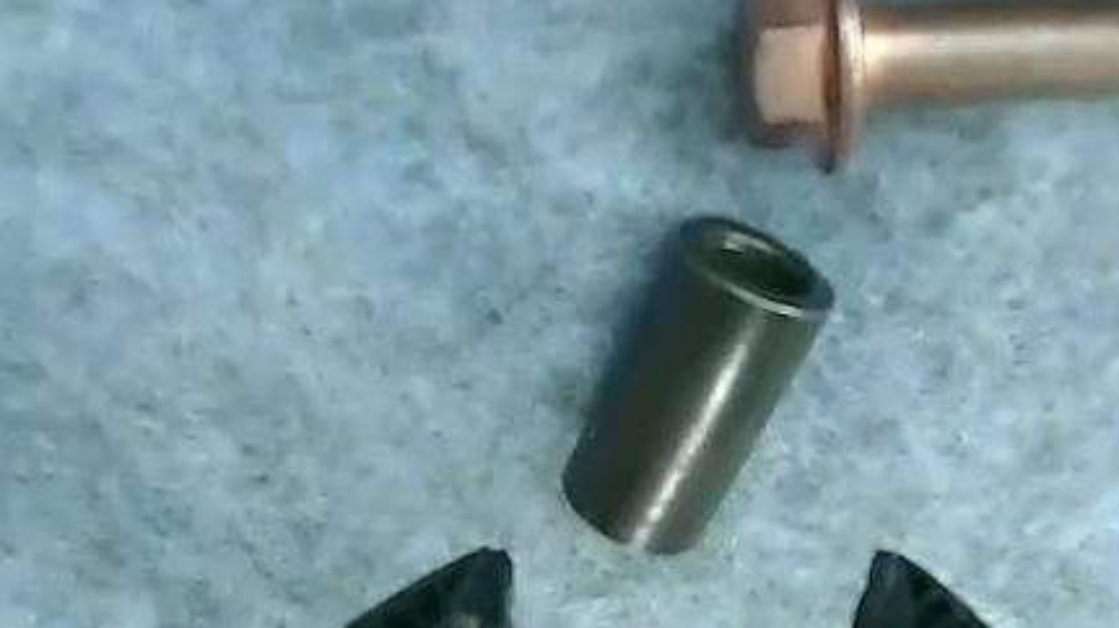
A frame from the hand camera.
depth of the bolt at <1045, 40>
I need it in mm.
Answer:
Approximately 106mm
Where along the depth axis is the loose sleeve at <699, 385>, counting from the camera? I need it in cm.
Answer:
Approximately 12.6cm
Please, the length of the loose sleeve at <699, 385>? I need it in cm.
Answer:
Approximately 4.0cm
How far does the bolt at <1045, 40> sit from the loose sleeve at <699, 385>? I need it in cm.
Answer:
Approximately 4.8cm
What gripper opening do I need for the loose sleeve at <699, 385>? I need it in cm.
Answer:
Approximately 1.9cm
